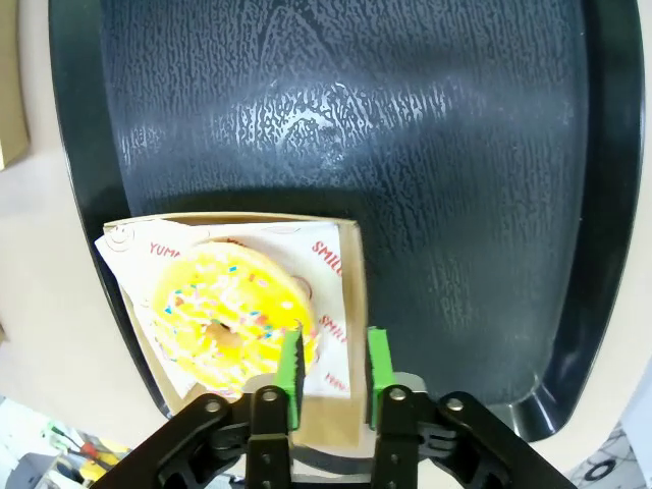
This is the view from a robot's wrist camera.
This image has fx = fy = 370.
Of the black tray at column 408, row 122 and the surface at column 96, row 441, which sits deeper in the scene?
The surface at column 96, row 441
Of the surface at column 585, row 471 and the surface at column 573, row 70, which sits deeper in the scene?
The surface at column 585, row 471
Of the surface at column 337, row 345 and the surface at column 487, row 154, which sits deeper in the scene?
The surface at column 337, row 345
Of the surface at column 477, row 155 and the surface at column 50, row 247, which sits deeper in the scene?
The surface at column 50, row 247
